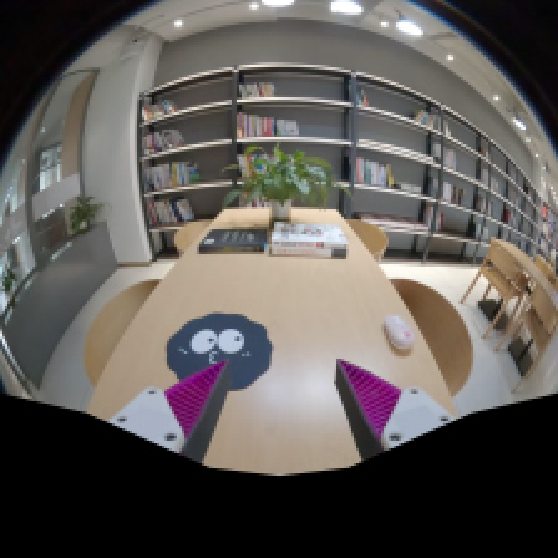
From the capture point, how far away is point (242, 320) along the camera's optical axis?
47.5cm

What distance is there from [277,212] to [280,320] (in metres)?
0.574

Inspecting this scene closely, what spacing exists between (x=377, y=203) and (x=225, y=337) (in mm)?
2438

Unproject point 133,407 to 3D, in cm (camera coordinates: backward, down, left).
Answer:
(-7.4, 6.4, 7.3)

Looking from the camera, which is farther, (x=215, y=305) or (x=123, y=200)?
(x=123, y=200)

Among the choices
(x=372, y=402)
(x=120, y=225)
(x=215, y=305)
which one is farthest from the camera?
(x=120, y=225)

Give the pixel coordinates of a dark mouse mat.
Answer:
(220, 340)

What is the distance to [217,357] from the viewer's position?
1.260ft

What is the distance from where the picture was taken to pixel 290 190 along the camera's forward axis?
0.808 m

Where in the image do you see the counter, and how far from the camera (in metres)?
(300, 300), 0.539 metres

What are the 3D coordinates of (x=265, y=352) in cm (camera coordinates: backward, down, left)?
(-39.8, 14.1, 2.7)

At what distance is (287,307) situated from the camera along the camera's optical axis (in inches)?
20.28

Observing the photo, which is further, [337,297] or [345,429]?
[337,297]

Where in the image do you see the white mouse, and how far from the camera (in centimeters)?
[397,332], 39.0 centimeters

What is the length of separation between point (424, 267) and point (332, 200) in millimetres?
1408

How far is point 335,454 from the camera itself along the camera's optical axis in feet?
0.743

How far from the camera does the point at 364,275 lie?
0.642m

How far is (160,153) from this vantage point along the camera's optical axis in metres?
1.716

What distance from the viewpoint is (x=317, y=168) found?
78.3 cm

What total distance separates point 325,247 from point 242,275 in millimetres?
294
